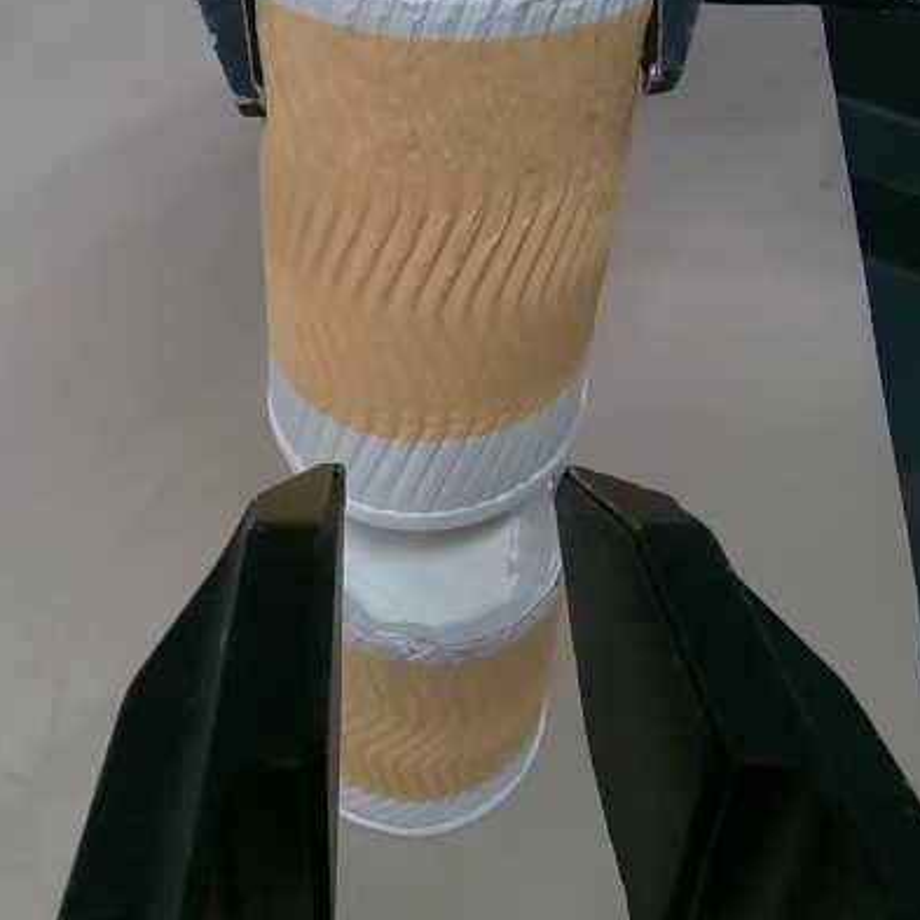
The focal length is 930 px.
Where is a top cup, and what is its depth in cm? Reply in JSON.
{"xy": [450, 19], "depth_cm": 9.5}
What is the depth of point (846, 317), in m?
0.31
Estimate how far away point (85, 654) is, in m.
0.23
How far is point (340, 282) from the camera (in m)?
0.12
